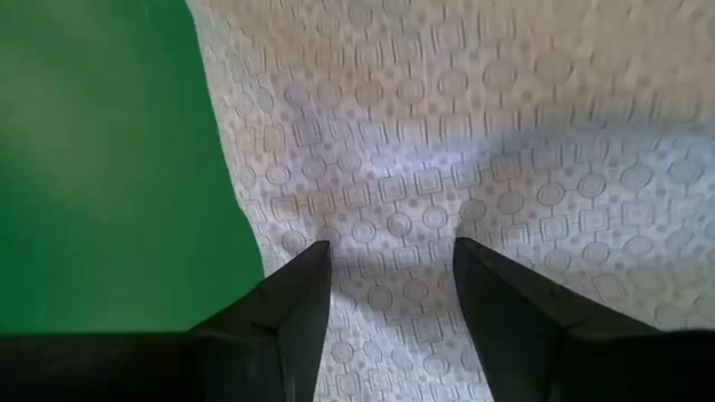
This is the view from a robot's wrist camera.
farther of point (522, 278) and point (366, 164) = point (366, 164)
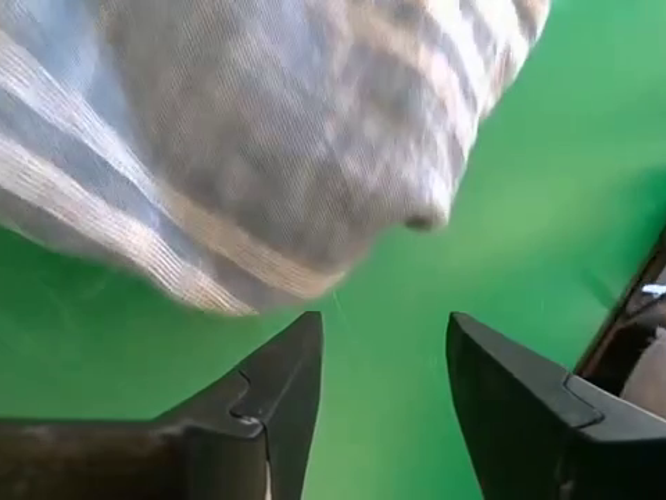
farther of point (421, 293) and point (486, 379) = point (421, 293)
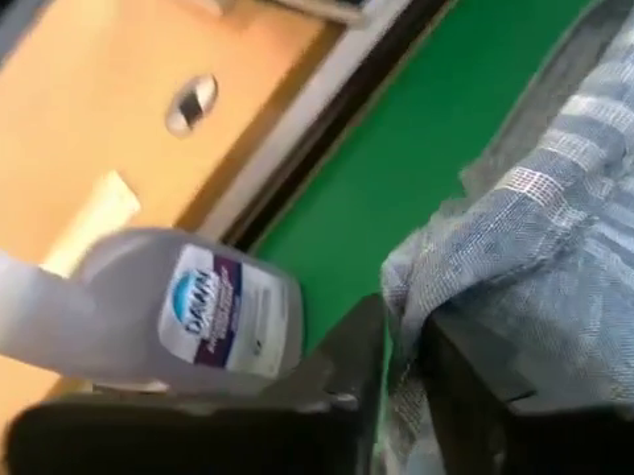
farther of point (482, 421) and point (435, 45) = point (435, 45)
